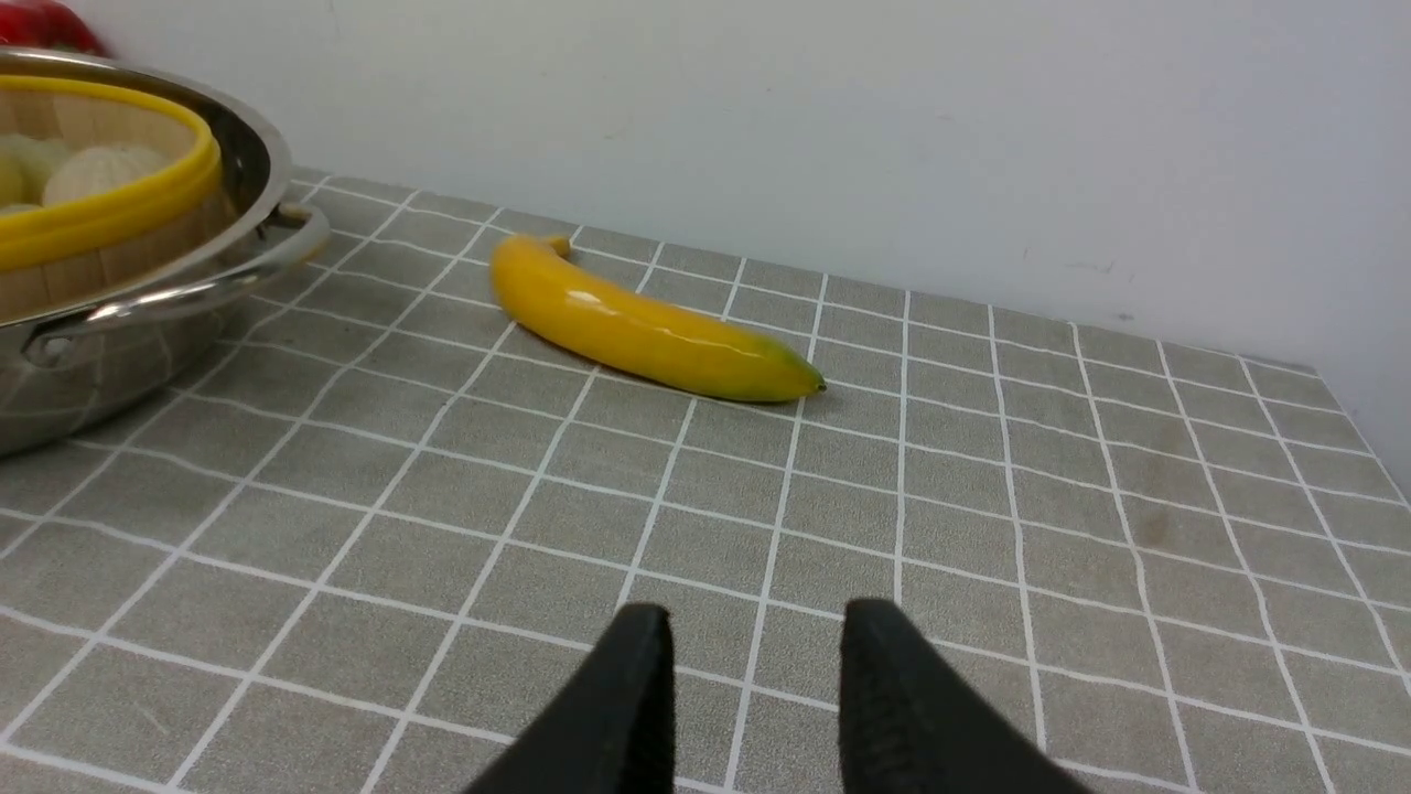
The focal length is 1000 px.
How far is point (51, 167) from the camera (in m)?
0.412
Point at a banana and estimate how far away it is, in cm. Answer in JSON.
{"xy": [650, 324], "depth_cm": 46.2}
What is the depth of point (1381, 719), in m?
0.355
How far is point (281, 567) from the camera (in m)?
0.349
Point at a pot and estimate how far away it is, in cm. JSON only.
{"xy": [133, 332], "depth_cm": 36.2}
